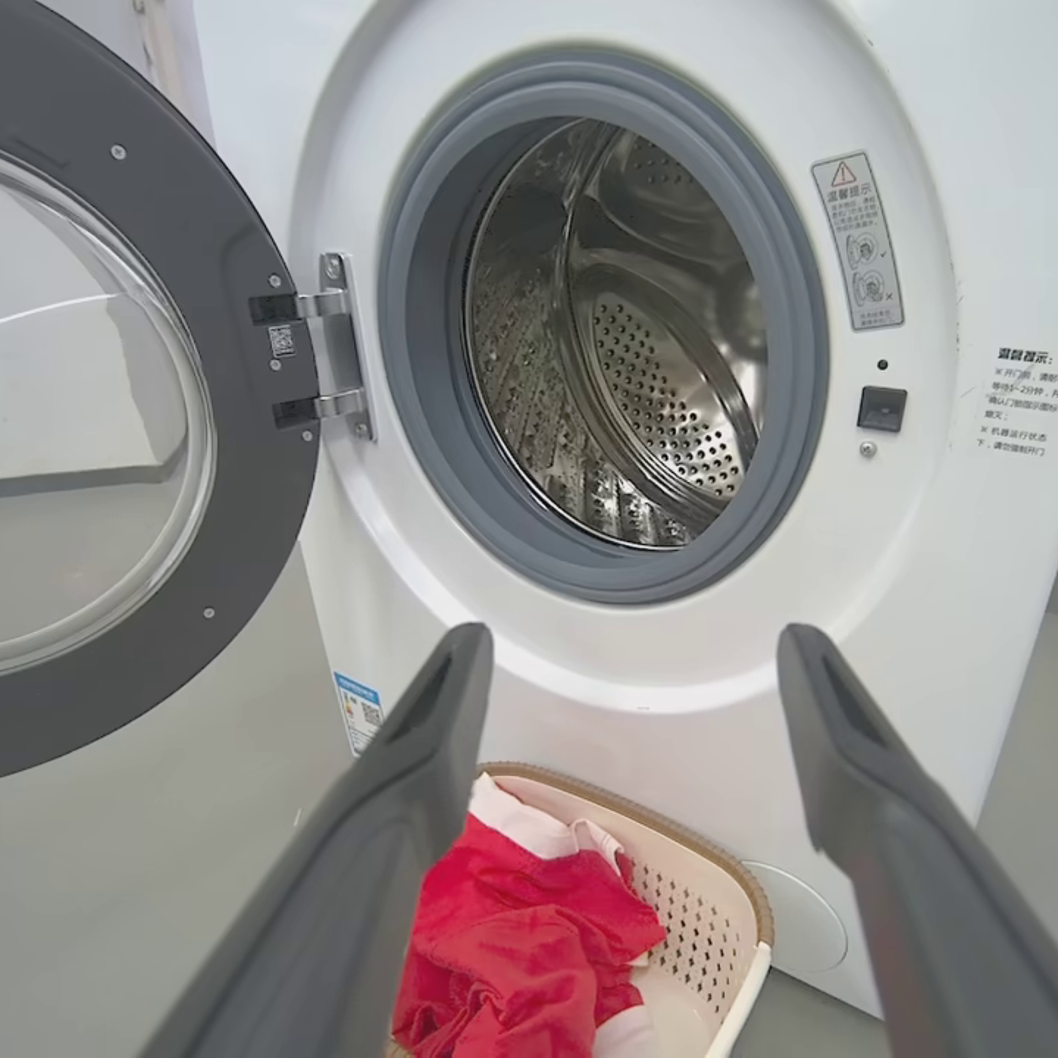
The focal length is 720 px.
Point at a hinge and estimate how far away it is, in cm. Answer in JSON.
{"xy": [328, 306], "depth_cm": 53.6}
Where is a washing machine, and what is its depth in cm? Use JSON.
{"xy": [603, 321], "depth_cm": 85.2}
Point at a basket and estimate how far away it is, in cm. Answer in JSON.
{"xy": [701, 974], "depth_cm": 56.7}
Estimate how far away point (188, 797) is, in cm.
78.9
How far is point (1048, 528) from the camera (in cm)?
34.0
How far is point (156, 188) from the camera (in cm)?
43.7
